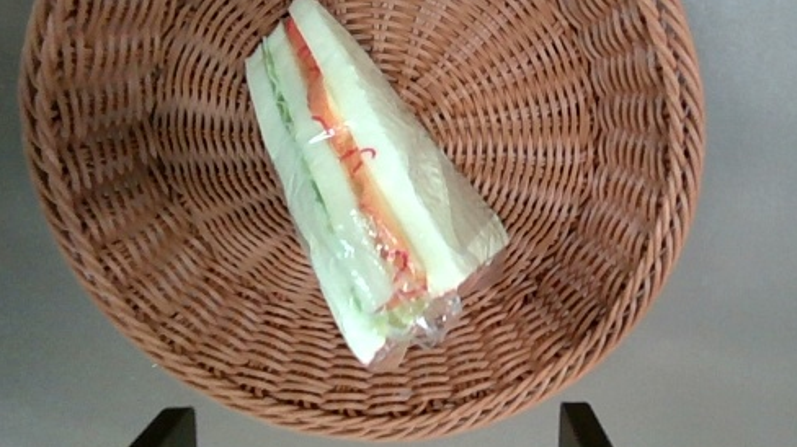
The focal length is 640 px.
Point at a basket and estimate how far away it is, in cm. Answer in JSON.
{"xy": [595, 8], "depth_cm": 27.3}
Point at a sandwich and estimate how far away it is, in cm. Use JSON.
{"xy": [369, 183], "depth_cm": 22.7}
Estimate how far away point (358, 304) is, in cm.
21.7
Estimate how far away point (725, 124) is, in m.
0.33
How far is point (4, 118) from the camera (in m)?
0.32
